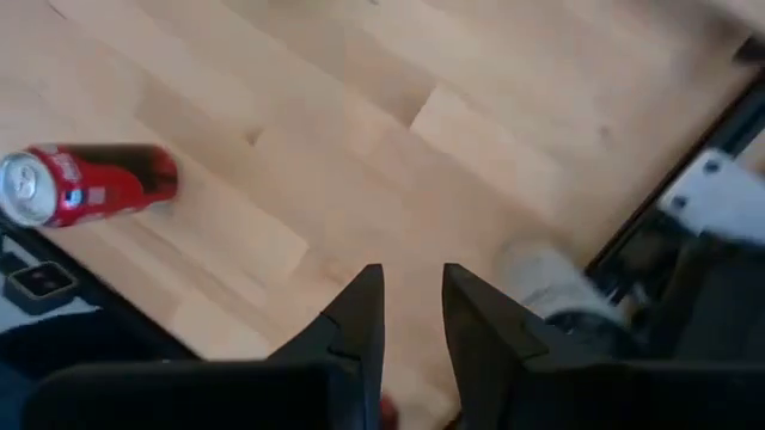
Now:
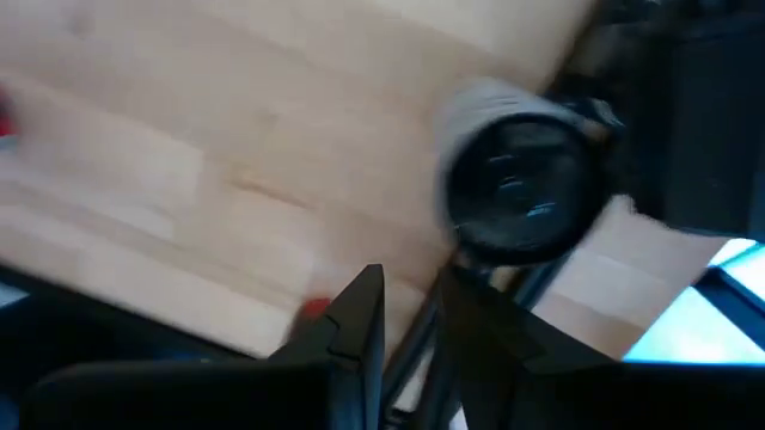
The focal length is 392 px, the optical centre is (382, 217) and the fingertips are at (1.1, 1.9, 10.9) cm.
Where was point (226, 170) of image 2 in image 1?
[320, 259]
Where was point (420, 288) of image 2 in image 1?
[449, 396]
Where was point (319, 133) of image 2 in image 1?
[404, 250]
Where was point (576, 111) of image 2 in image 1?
[617, 301]
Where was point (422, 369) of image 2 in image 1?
out of view
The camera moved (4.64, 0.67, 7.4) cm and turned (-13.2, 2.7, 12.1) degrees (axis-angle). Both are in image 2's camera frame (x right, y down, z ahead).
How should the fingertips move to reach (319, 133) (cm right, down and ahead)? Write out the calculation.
In image 1: (404, 250)
Lens distortion: small
Without the rotation = (404, 250) rotated by (13.2, -2.7, -12.1) degrees = (383, 156)
Parallax in x = 383 - 319 = 64 px
Pixels from centre = 383 - 382 = 1 px
Depth = (focal length · move right - pixels from centre · move ahead) / parallax = (392 · 4.64 - 1 · 7.4) / 64 = (1818.88 - 7.4) / 64 = 1811.48 / 64 = 28.3 cm
Right of the camera = (x - centre x) · depth / focal length = (319 - 382) · 28.3 / 392 = -4.5 cm
Down from the camera = (y - centre y) · depth / focal length = (133 - 217) · 28.3 / 392 = -6.1 cm
Offset = (right, down, depth) - fingertips = (-4.5, -6.1, 28.3) - (1.1, 1.9, 10.9) = (-5.6, -8.0, 17.4) cm
Would closing now pinch that exact spot? no
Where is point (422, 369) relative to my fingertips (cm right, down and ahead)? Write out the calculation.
In image 1: out of view, so can't triangulate
Depth by eye ≈ 33.8 cm
Right of the camera = (x - centre x) · depth / focal length = (422 - 382) · 33.8 / 392 = 3.4 cm
Down from the camera = (y - centre y) · depth / focal length = (369 - 217) · 33.8 / 392 = 13.1 cm
Offset = (right, down, depth) - fingertips = (3.4, 13.1, 33.8) - (1.1, 1.9, 10.9) = (2.3, 11.2, 22.9) cm
Would closing now pinch that exact spot? no
